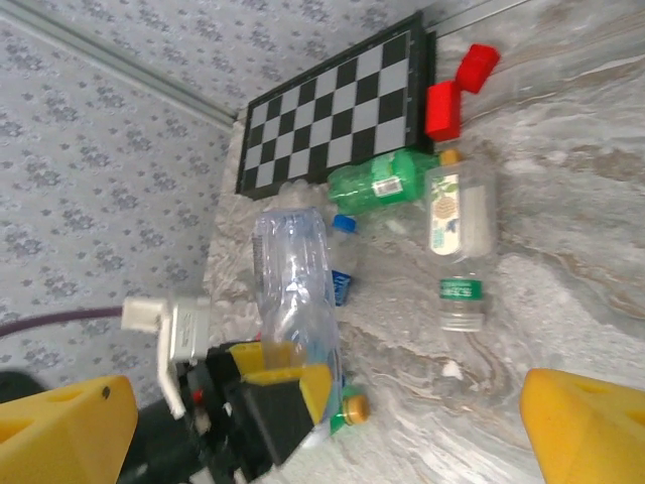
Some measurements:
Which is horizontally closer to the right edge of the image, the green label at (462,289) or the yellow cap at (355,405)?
the green label

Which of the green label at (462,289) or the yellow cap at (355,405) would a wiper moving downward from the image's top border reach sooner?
the green label

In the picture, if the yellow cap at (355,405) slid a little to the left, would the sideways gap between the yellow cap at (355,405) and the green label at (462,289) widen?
yes

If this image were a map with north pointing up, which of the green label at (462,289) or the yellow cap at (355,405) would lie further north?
the green label

